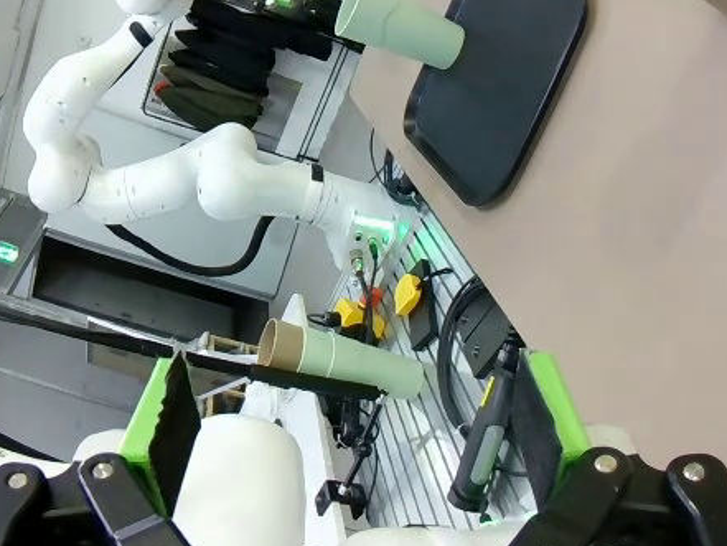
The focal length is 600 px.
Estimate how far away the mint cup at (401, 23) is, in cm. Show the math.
Actual size: about 7.1 cm
Endpoints: (391, 51), (411, 0)
Apparent size = sqrt((411 - 391)^2 + (51 - 0)^2) = 55 px
Depth = focal length * actual size / apparent size = 600 * 7.1 / 55 = 77.5 cm
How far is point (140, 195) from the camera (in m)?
1.089
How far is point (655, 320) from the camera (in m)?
0.356
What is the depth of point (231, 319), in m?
5.304
